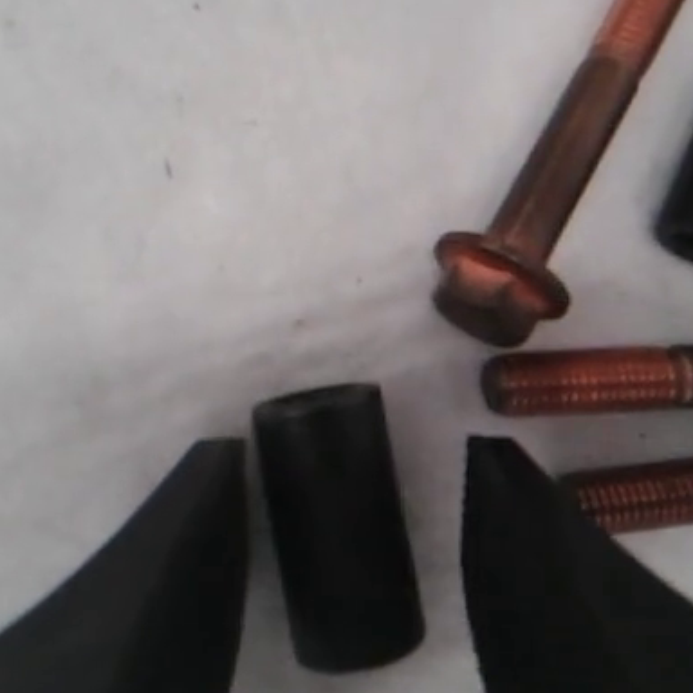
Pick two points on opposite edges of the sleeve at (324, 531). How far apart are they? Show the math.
Real size: about 1.7 cm
Edge pixels: (273, 542), (404, 516)
Apparent size = sqrt((404 - 273)^2 + (542 - 516)^2) = 134 px
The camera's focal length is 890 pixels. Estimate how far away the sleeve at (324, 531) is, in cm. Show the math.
Depth = focal length * real size / apparent size = 890 * 1.7 / 134 = 11.3 cm
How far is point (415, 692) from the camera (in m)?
0.125
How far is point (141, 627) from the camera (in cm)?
7.4
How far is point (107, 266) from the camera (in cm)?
12.0
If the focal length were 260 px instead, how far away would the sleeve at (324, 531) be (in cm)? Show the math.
Depth = focal length * real size / apparent size = 260 * 1.7 / 134 = 3.3 cm
